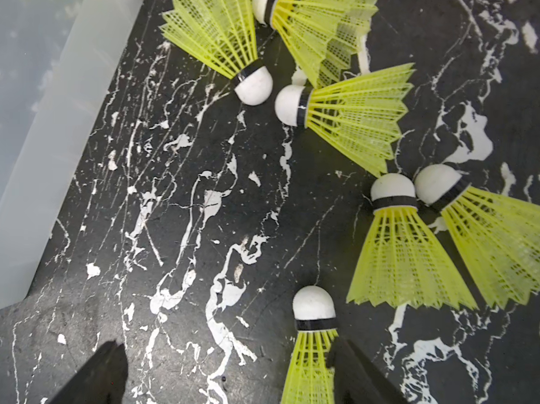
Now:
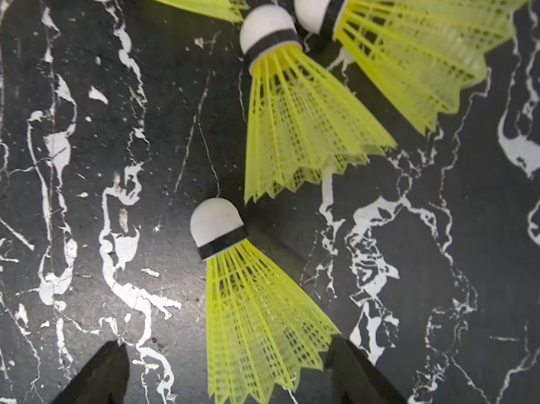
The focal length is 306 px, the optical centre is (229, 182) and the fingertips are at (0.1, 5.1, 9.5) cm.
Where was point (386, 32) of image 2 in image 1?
[481, 228]
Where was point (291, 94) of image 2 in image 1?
[412, 244]
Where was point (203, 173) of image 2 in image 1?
[310, 263]
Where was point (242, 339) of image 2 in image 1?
out of view
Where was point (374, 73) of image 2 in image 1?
[463, 249]
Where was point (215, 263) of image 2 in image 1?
[305, 337]
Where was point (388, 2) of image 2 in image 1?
[486, 210]
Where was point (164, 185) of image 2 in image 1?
[278, 259]
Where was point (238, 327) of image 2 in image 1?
[310, 395]
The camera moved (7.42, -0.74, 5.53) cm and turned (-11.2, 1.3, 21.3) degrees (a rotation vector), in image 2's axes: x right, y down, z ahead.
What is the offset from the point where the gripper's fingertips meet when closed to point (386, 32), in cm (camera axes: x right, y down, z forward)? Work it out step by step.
Match in image 1: (481, 228)
Lens distortion: small
Without the rotation = (481, 228) rotated by (11.2, -1.3, -21.3) degrees = (463, 76)
Shift in x = 463 - 386 = 77 px
Pixels from centre = 463 - 229 = 234 px
Depth = (focal length × move right - pixels from centre × move ahead) / shift = (306 × 7.42 - 234 × 5.53) / 77 = (2270.52 - 1294.02) / 77 = 976.5 / 77 = 12.7 cm
Right of the camera ≈ 6.6 cm
Down from the camera ≈ -5.8 cm
Offset = (right, down, depth) - fingertips = (6.6, -5.8, 12.7) - (0.1, 5.1, 9.5) = (6.5, -10.9, 3.2) cm
Would the fingertips close on that exact spot? no
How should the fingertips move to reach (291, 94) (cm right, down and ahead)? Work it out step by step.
Match in image 1: (412, 244)
Lens distortion: small
Without the rotation = (412, 244) rotated by (11.2, -1.3, -21.3) degrees = (402, 116)
Shift in x = 402 - 291 = 111 px
Pixels from centre = 402 - 229 = 173 px
Depth = (focal length × move right - pixels from centre × move ahead) / shift = (306 × 7.42 - 173 × 5.53) / 111 = (2270.52 - 956.69) / 111 = 1313.83 / 111 = 11.8 cm
Right of the camera ≈ 2.4 cm
Down from the camera ≈ -3.2 cm
Offset = (right, down, depth) - fingertips = (2.4, -3.2, 11.8) - (0.1, 5.1, 9.5) = (2.3, -8.3, 2.3) cm
Would the fingertips close on that exact spot? no
